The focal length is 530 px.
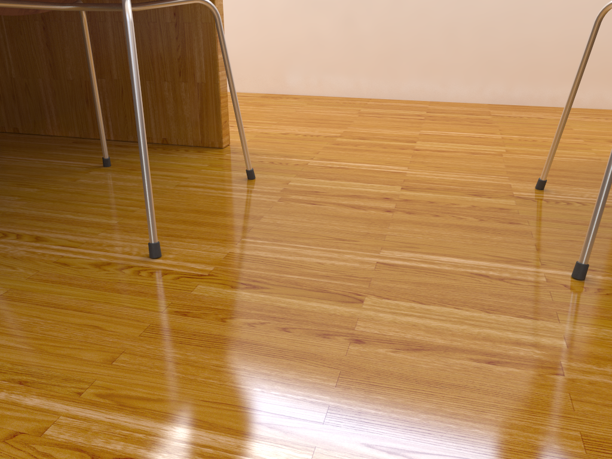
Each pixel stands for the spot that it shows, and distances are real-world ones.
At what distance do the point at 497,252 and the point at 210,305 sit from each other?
45 centimetres

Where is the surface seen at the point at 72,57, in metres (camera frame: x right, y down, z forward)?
(-0.63, -0.46, 1.42)

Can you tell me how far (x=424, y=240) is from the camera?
859 mm

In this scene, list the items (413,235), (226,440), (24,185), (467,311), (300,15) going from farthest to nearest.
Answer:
(300,15) > (24,185) > (413,235) > (467,311) > (226,440)

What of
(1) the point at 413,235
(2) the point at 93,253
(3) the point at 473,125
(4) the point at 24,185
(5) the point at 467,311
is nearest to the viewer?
(5) the point at 467,311

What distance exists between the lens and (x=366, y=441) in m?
0.46

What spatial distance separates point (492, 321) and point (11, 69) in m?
1.46

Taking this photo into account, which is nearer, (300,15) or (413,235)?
(413,235)

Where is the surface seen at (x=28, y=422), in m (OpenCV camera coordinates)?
(-0.25, 0.18, 0.48)

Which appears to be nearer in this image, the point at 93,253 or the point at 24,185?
the point at 93,253

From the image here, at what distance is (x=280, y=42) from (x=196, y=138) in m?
0.97

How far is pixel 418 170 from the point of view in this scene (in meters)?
1.23

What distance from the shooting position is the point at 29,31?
142 centimetres

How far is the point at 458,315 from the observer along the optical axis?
0.65 metres

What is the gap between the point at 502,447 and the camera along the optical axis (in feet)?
1.50

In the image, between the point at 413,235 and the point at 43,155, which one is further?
the point at 43,155

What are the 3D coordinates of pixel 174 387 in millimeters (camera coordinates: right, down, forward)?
(-130, 157, 525)

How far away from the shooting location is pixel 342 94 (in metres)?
2.22

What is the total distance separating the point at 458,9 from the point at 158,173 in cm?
139

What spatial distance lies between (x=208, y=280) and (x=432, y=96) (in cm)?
165

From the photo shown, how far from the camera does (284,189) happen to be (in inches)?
43.3

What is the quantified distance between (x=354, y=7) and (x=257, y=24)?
41 cm

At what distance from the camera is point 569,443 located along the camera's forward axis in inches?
18.1
